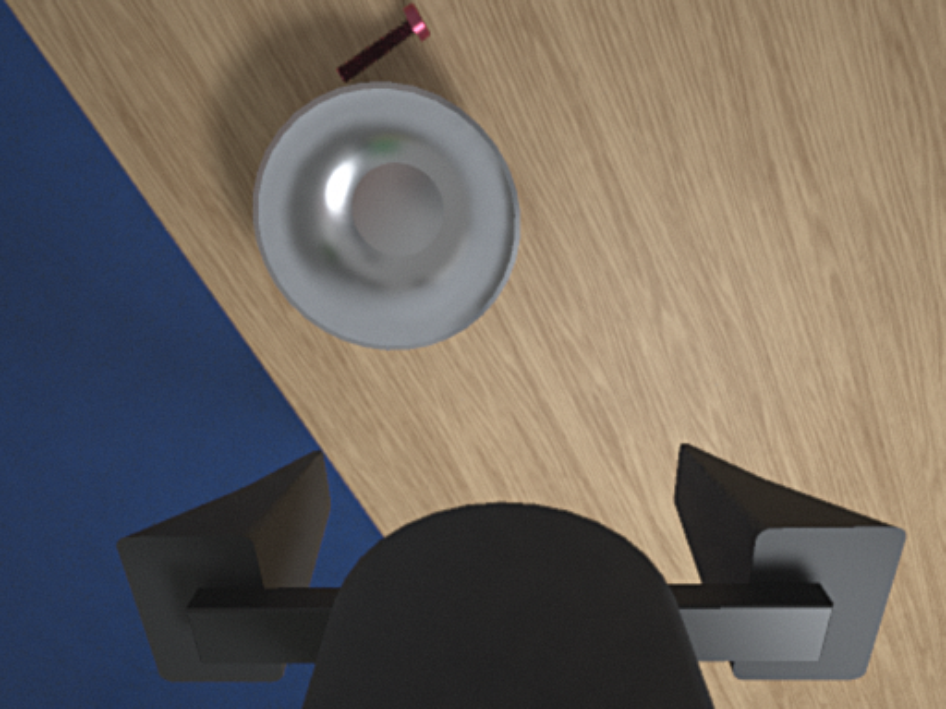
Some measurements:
For alignment with the bowl at (x=387, y=216), is a left correction of the hand required? Yep.
How far do the arm's fingertips sit from the bolt at (x=385, y=45)? Roughly is fine. My estimate: 28 cm.
Give the along-axis distance from the fingertip plane to the bowl at (x=387, y=216). Roughly is fine. Close to 25 cm.
Please give the three-axis offset from the jaws to point (x=473, y=113). Roughly is fine. Move the gripper 1 cm to the left, 8 cm up and 26 cm forward.
